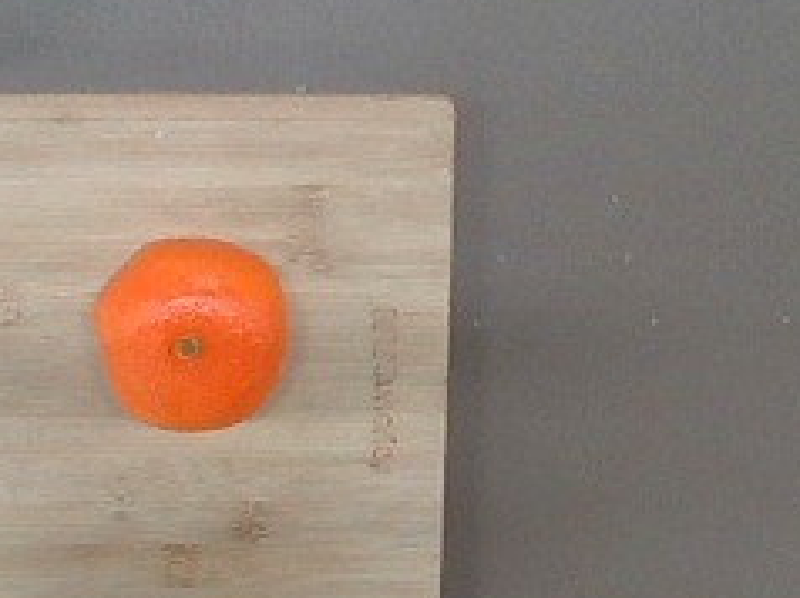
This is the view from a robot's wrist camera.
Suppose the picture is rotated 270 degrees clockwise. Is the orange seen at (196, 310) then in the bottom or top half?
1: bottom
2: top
1
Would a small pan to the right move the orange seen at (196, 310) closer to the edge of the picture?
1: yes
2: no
1
